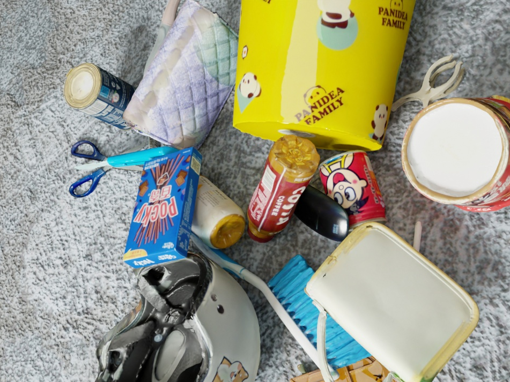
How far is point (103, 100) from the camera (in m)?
0.743
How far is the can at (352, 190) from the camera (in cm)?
62.1
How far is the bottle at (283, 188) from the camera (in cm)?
61.6
